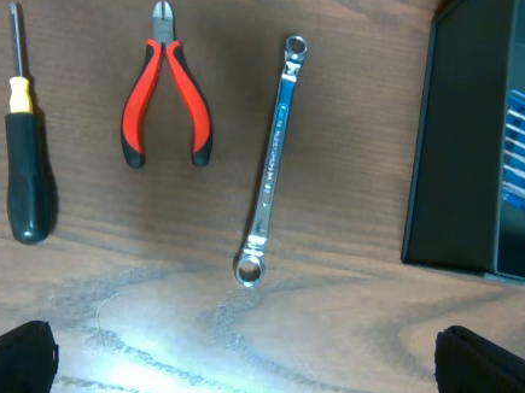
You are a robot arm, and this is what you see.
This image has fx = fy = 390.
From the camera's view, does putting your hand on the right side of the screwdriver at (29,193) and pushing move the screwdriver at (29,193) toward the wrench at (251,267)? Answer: No.
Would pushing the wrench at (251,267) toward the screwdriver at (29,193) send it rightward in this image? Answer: No.
